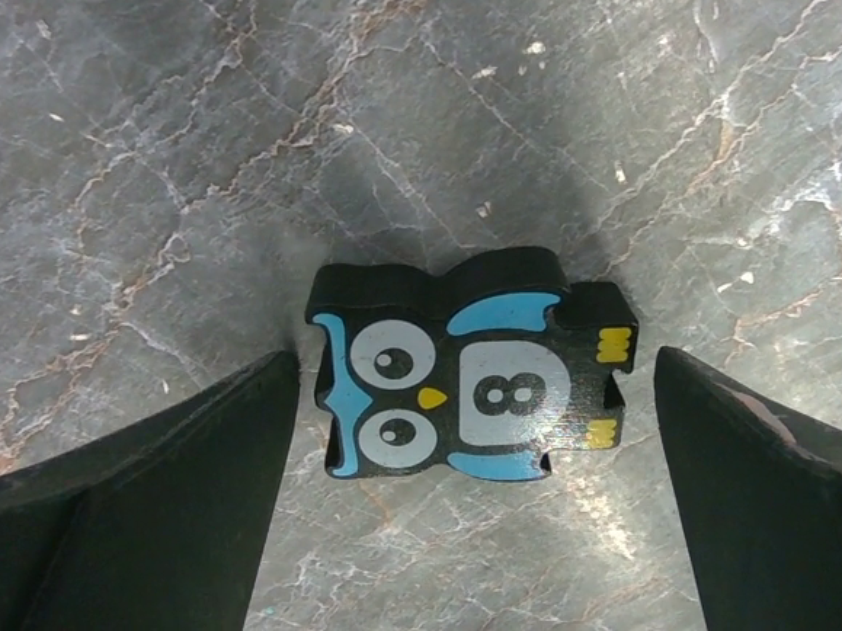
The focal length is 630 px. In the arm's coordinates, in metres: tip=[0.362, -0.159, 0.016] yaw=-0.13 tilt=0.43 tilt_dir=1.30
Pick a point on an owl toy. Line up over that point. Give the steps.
Owl toy: at (473, 387)
Spot straight below the gripper: (473, 362)
Gap right in the image ~ 0.000 m
Gap up in the image ~ 0.003 m
Image right, in the arm's axes = (cos(yaw), sin(yaw)) = (cos(-0.13), sin(-0.13)) = (0.992, -0.130)
Image up, in the arm's axes = (-sin(yaw), cos(yaw)) = (0.130, 0.992)
Move = gap right * image right + gap up * image up = 0.000 * (0.992, -0.130) + 0.003 * (0.130, 0.992) = (0.000, 0.003) m
Goal = tip + move = (0.362, -0.159) + (0.000, 0.003) = (0.362, -0.156) m
Distance to move = sqrt(0.000**2 + 0.003**2) = 0.003 m
Lined up before the move (within 0.02 m)? 0.003 < 0.02, so yes
